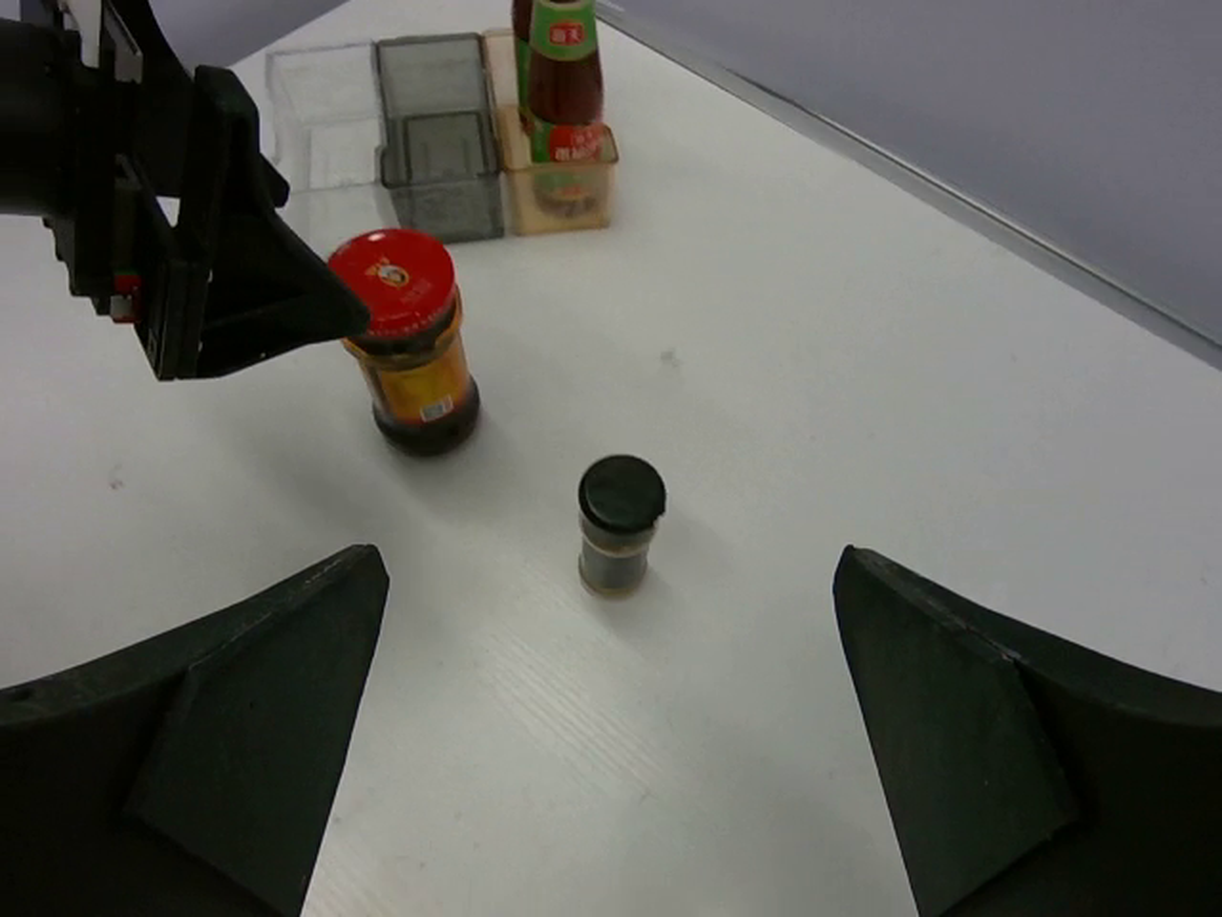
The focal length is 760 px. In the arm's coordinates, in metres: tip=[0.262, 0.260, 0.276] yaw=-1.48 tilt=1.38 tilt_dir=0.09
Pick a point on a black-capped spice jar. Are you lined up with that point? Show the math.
Black-capped spice jar: at (621, 522)
Spot straight below the gripper: (590, 761)
Gap right in the image ≈ 0.012 m
Gap up in the image ≈ 0.087 m
Image right, in the arm's axes = (cos(yaw), sin(yaw)) = (cos(-1.48), sin(-1.48)) = (0.091, -0.996)
Image up, in the arm's axes = (-sin(yaw), cos(yaw)) = (0.996, 0.091)
Move = gap right · image right + gap up · image up = 0.012 · (0.091, -0.996) + 0.087 · (0.996, 0.091) = (0.088, -0.004) m
New position = tip + move = (0.262, 0.260) + (0.088, -0.004) = (0.350, 0.256) m
Length of the move = √(0.088² + (-0.004)²) = 0.088 m
Lined up (within 0.02 m)? 0.088 ≥ 0.02, so no
